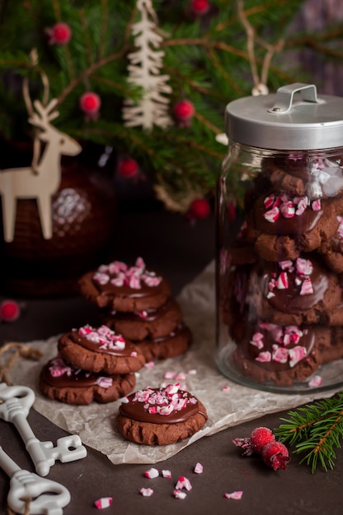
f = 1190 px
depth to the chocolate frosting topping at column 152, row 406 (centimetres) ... 77.9
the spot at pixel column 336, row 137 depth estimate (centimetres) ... 78.2
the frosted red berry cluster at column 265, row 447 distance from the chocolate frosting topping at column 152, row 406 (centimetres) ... 8.0
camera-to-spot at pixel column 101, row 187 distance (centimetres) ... 99.3
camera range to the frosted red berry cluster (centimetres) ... 75.1
